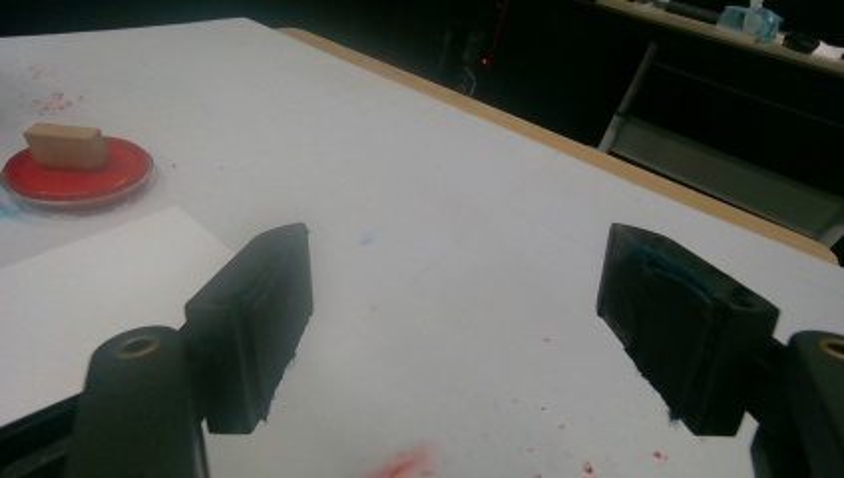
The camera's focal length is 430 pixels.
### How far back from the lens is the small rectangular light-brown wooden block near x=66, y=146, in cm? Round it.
26 cm

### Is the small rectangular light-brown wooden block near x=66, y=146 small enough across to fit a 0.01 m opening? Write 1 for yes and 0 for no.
0

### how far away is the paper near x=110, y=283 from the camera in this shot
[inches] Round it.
9 in

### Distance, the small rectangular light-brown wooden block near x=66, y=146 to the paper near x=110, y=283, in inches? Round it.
4 in

